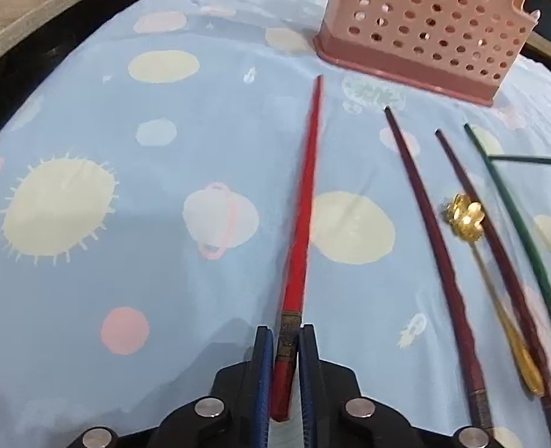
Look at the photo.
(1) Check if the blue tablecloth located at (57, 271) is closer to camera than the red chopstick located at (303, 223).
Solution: yes
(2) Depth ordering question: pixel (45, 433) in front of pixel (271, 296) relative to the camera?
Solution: yes
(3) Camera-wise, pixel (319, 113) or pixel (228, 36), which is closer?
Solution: pixel (319, 113)
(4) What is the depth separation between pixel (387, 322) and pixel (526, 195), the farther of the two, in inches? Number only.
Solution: 3.0
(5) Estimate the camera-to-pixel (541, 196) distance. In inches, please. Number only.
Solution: 9.0
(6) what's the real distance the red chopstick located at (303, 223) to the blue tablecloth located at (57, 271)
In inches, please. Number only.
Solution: 4.5
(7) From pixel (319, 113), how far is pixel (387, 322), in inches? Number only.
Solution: 5.7
